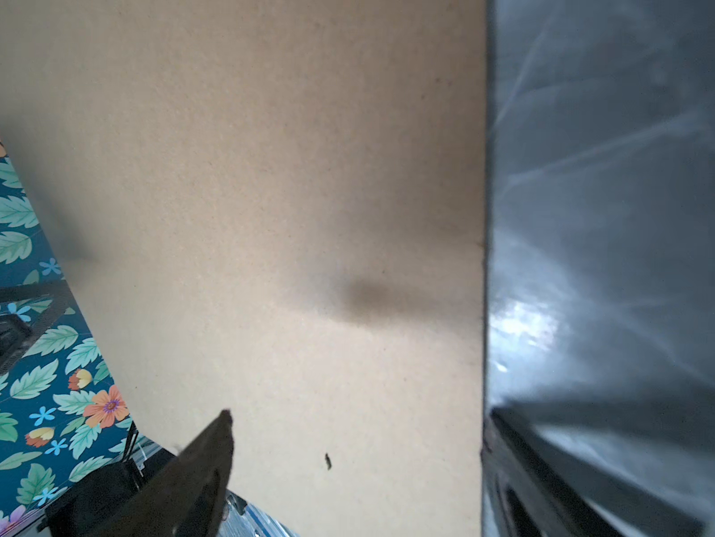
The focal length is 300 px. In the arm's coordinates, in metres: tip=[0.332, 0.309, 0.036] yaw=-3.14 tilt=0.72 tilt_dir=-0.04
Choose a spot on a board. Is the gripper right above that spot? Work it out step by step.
Board: pixel (279, 209)
Going straight down, the gripper lands at: (383, 396)
Gap right in the image ≈ -0.041 m
Gap up in the image ≈ 0.057 m
Image right, in the arm's axes = (cos(yaw), sin(yaw)) = (cos(-3.14), sin(-3.14)) = (-1.000, -0.002)
Image up, in the arm's axes = (-sin(yaw), cos(yaw)) = (0.002, -1.000)
Move = gap right · image right + gap up · image up = -0.041 · (-1.000, -0.002) + 0.057 · (0.002, -1.000) = (0.041, -0.057) m
Goal = tip + move = (0.332, 0.309) + (0.041, -0.057) = (0.373, 0.252) m
Length of the move = √(0.041² + (-0.057)²) = 0.070 m
Lined up (within 0.02 m)? 0.070 ≥ 0.02, so no
